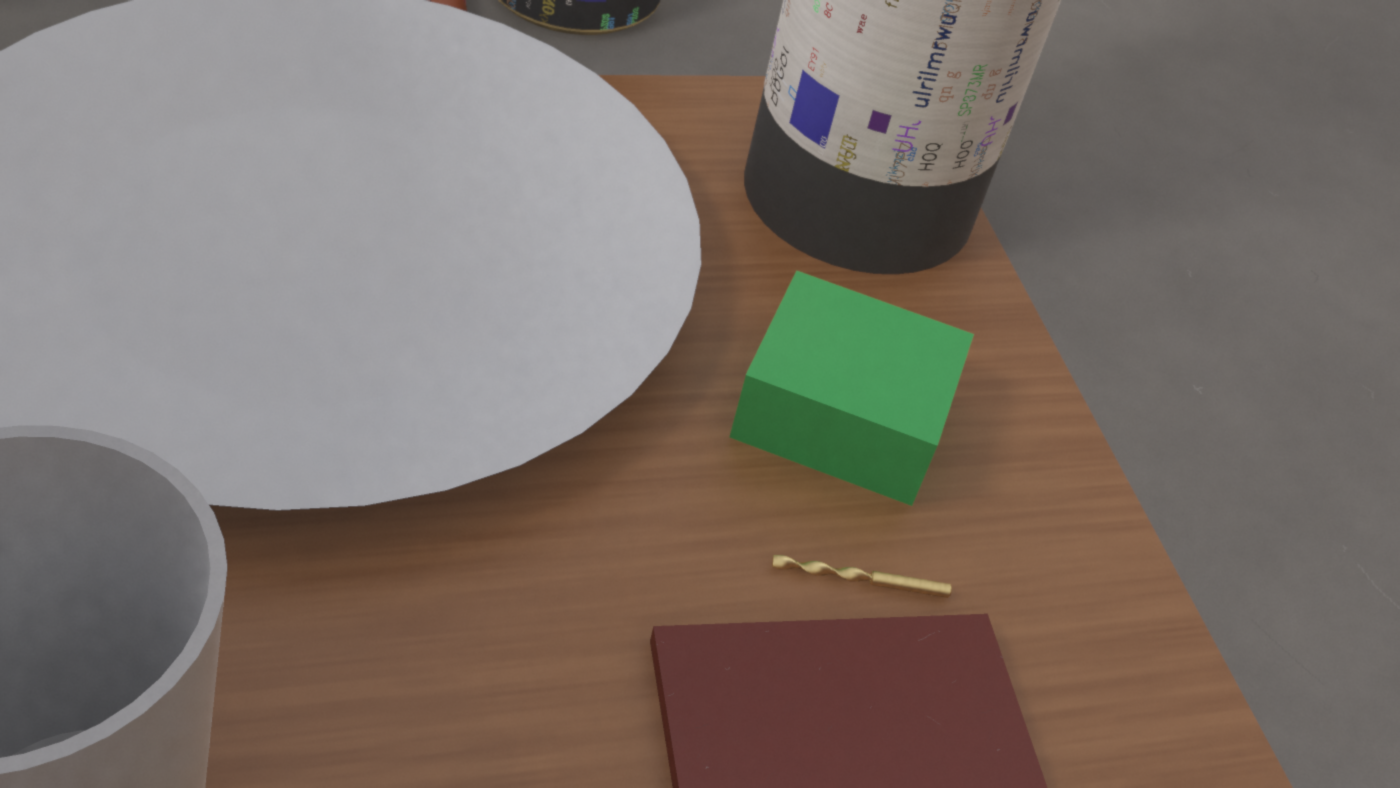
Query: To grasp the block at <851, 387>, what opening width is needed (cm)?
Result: Best guess: 5.9 centimetres.
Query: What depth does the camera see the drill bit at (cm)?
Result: 42.0 centimetres, roughly.
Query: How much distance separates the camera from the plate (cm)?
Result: Roughly 47.7 centimetres from the viewpoint.
